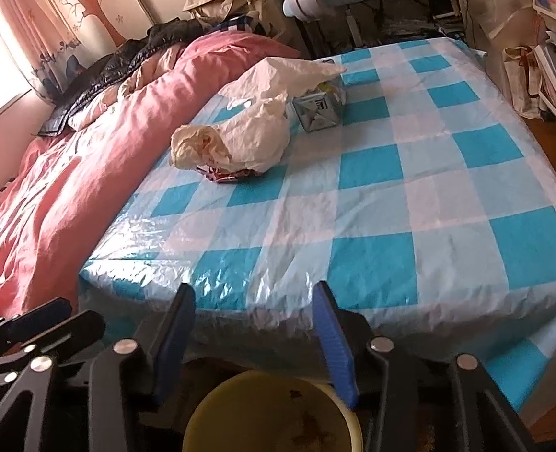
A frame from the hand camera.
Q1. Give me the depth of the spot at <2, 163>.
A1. About 98.7 cm.

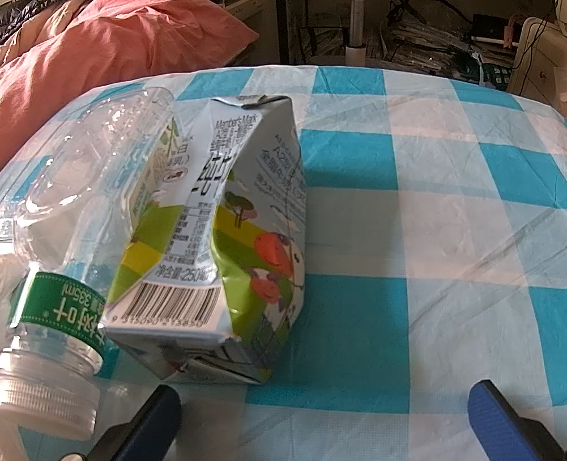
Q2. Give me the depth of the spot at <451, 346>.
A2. About 10.9 cm.

